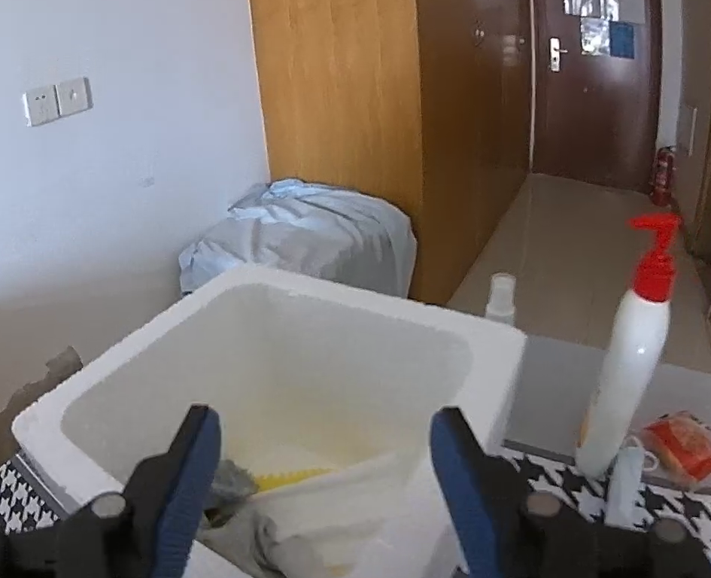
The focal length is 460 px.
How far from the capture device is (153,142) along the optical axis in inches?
45.31

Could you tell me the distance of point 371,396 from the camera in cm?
25.2

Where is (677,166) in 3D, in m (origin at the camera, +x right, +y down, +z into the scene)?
(2.360, -0.889, 2.675)

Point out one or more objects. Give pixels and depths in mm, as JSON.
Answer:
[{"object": "small spray bottle", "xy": [501, 296], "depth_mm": 320}, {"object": "pale translucent tube", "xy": [354, 481], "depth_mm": 255}, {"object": "red packet", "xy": [689, 447], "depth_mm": 281}, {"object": "grey cloth", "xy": [264, 537], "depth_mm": 226}]

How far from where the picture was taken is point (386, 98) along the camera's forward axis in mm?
1295

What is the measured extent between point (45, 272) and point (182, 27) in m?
0.789

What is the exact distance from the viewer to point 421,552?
0.116m

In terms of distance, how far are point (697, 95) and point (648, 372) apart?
3022 mm

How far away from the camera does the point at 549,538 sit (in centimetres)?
6.6

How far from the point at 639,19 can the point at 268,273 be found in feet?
12.134

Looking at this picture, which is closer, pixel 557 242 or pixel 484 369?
pixel 484 369

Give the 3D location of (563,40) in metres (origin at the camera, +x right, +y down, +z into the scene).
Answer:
(1.610, -1.885, 2.890)

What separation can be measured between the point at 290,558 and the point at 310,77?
142.0 cm

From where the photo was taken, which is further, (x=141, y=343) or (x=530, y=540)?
(x=141, y=343)

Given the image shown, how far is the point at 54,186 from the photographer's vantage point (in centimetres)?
91.7

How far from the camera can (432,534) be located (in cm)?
12.2

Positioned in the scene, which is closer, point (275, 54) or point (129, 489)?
point (129, 489)

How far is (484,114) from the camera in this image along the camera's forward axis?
1.913 metres
